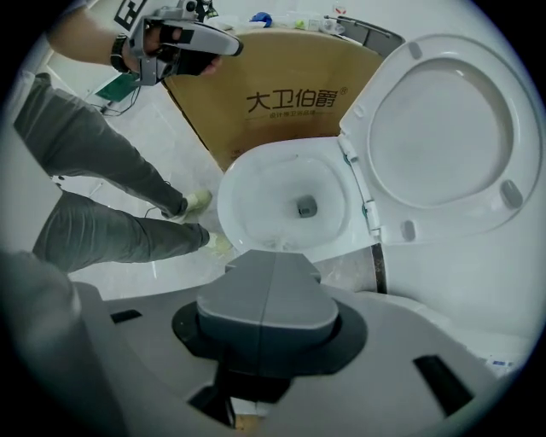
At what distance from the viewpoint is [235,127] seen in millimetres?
450

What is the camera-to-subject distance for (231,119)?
1.348 ft

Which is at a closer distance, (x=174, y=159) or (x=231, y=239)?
(x=231, y=239)

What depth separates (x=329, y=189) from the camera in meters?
0.429

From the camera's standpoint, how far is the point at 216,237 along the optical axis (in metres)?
0.664

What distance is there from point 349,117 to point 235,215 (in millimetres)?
408

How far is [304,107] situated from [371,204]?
43.3cm

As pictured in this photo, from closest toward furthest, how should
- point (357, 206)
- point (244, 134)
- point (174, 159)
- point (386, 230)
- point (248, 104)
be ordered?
point (386, 230)
point (357, 206)
point (248, 104)
point (244, 134)
point (174, 159)

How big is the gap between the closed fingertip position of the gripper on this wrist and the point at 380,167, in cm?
33.1

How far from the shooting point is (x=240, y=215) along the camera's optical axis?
355 millimetres

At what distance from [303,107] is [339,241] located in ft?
1.640

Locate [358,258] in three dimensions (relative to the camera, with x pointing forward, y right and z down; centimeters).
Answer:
(65.3, 50.0, 24.2)

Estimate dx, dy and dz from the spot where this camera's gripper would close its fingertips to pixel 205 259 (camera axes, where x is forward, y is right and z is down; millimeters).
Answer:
(571, -386, 193)

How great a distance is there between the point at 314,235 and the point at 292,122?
471 mm

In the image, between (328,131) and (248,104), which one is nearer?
(248,104)

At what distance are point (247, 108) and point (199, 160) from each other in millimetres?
597

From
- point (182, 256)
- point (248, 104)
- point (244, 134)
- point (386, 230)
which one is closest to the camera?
point (386, 230)

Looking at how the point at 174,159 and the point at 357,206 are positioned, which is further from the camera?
the point at 174,159

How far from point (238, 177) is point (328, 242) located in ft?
0.975

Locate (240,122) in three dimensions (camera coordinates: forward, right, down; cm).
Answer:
(43.1, -12.9, -36.9)

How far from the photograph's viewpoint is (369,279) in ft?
2.075

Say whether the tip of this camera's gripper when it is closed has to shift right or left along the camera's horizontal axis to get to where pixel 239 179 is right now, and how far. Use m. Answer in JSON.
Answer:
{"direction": "left", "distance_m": 0.088}

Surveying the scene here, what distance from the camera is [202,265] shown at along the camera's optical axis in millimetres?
672

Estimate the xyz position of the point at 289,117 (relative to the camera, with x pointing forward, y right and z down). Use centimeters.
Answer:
(44.8, 6.8, -40.6)

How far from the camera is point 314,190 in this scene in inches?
18.95

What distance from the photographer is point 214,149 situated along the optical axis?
1.772 feet

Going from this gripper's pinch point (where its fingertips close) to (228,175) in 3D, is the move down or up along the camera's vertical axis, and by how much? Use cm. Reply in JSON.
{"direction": "up", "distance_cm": 16.7}
